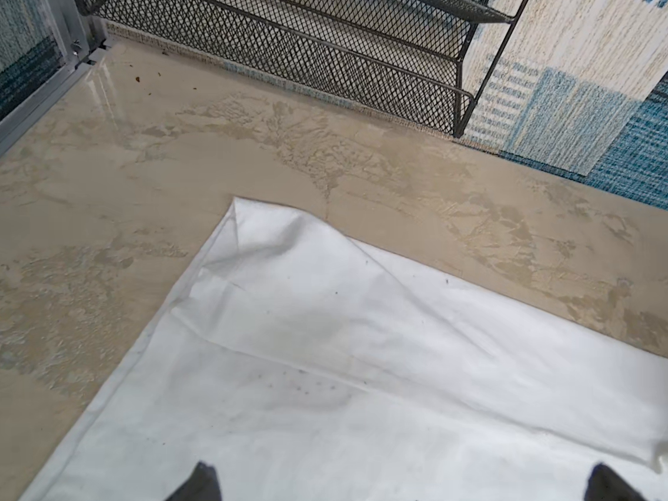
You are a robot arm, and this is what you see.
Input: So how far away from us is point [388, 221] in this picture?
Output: 38.7 cm
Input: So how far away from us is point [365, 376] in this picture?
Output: 29.6 cm
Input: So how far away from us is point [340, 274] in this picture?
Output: 34.3 cm
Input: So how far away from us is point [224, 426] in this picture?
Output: 26.9 cm
